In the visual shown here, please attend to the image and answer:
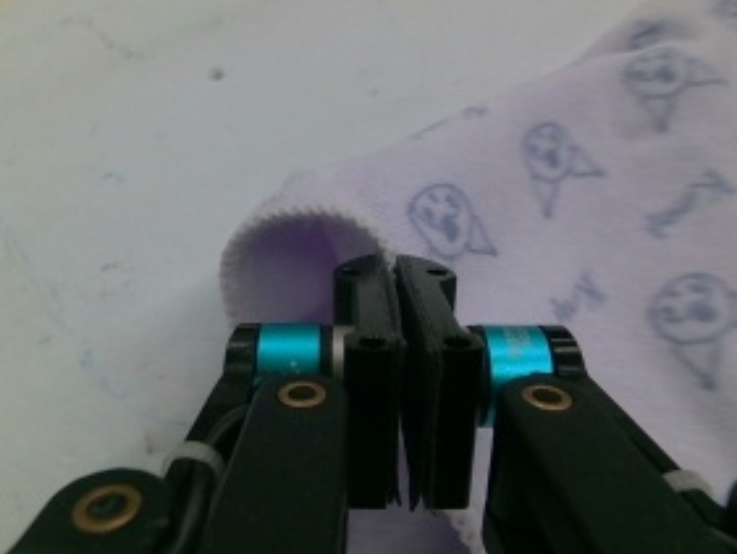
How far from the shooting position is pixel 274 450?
62mm

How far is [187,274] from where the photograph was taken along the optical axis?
0.521ft

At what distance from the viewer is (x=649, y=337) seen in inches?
6.22

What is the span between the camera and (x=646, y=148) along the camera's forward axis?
0.192 m

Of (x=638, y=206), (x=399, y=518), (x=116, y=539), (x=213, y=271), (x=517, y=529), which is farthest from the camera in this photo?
(x=638, y=206)

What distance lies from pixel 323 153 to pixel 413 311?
110 millimetres

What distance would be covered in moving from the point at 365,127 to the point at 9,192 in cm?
11.7

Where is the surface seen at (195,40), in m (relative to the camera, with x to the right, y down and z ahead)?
(-0.068, -0.092, 0.218)

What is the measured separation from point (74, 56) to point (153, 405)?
14.6cm

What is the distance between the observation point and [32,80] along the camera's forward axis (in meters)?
0.198

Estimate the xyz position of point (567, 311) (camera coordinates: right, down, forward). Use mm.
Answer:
(54, 9, 158)

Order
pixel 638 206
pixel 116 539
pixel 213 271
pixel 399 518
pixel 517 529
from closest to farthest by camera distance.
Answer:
pixel 116 539
pixel 517 529
pixel 399 518
pixel 213 271
pixel 638 206

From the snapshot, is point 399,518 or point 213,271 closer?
point 399,518

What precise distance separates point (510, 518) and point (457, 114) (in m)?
0.146

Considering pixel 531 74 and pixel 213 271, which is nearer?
pixel 213 271

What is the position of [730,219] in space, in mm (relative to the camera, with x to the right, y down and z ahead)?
(110, -18, 180)

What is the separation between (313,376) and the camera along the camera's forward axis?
75 millimetres

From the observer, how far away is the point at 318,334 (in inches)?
3.38

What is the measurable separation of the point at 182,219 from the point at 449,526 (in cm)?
11.2

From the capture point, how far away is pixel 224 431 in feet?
0.232

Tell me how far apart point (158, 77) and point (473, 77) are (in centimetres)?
11.7

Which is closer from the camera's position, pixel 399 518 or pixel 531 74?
pixel 399 518

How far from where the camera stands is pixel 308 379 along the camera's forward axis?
0.075 metres
